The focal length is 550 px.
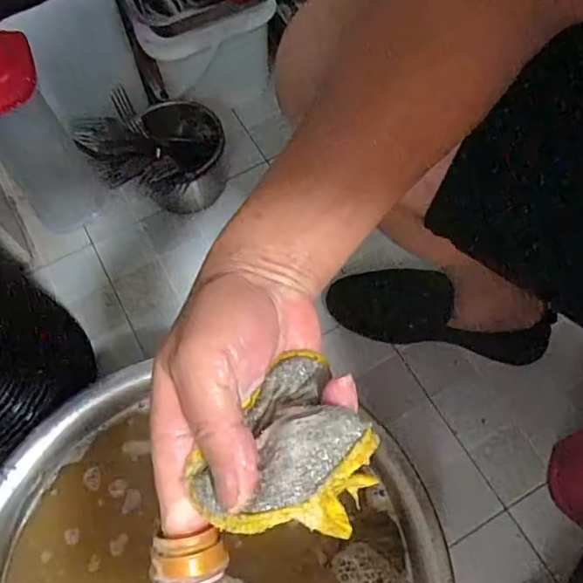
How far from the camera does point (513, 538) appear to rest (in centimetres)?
64.0

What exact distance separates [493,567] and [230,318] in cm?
55.1

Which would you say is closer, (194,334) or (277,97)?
(194,334)

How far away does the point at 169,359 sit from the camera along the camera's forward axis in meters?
0.251

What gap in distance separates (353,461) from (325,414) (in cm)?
2.3

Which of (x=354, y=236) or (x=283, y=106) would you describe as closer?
(x=354, y=236)

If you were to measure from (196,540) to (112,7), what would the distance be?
0.658m

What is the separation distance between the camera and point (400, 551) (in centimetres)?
54.4

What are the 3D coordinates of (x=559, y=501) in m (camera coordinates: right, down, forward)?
(0.314, 0.246, 0.641)

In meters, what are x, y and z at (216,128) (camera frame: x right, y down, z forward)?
(-0.110, -0.239, 0.804)

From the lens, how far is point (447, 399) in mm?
715

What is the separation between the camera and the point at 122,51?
0.753 m

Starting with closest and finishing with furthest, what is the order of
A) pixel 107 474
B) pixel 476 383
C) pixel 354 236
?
pixel 354 236 < pixel 107 474 < pixel 476 383

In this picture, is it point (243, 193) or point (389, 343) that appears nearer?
point (389, 343)

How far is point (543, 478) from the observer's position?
2.168 feet

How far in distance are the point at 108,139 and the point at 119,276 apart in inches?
7.52

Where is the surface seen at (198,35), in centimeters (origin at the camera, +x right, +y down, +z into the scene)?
(-12.7, -34.9, 74.6)

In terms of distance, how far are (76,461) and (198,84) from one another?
0.569 metres

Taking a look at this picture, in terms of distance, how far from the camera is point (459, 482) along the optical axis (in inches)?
26.70

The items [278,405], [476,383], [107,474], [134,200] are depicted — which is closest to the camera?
[278,405]

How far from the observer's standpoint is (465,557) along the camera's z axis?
638 mm

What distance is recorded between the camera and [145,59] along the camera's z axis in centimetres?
78.6

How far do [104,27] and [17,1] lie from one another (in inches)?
4.35
